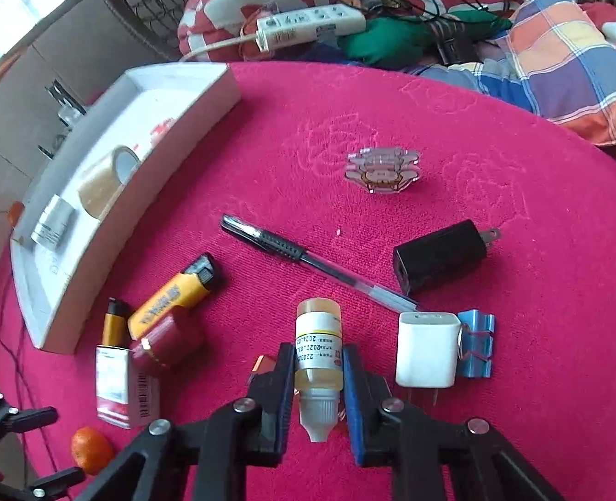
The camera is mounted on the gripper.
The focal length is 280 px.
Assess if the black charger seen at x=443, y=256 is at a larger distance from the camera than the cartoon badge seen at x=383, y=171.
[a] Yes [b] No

b

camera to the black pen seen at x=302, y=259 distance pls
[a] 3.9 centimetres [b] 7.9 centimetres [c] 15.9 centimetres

c

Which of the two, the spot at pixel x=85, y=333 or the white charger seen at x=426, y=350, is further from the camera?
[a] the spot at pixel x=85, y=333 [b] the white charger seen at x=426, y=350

a

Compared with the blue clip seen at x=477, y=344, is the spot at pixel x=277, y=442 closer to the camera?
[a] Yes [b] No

a

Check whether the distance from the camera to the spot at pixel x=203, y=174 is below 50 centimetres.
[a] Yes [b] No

a

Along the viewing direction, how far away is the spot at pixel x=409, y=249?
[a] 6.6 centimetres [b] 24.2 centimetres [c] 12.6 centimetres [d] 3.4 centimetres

c

